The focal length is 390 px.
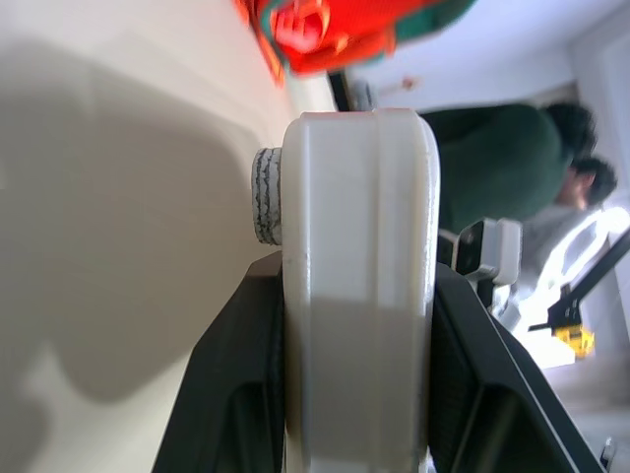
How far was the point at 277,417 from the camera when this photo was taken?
0.060 m

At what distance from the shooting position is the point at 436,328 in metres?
0.067

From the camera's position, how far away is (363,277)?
0.217 feet

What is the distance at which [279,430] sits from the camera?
0.210 feet

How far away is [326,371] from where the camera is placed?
67 millimetres

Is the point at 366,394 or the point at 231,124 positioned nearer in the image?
the point at 366,394

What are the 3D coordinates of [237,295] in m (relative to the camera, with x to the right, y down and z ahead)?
(-0.014, 0.011, 0.072)

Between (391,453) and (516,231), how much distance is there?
225 mm

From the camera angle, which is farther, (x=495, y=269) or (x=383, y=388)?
(x=495, y=269)

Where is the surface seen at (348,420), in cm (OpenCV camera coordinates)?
(0.6, 3.2, 6.8)

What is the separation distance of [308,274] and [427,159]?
0.028 m

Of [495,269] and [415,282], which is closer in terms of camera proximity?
[415,282]

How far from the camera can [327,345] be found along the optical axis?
67mm

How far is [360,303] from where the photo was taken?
2.60 inches

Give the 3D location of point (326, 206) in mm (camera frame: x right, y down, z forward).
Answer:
(2, -5, 67)

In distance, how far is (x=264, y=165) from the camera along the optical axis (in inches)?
3.04

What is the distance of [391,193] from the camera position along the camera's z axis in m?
0.066

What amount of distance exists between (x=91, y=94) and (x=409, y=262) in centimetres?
10.7

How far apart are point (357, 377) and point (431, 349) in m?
0.014
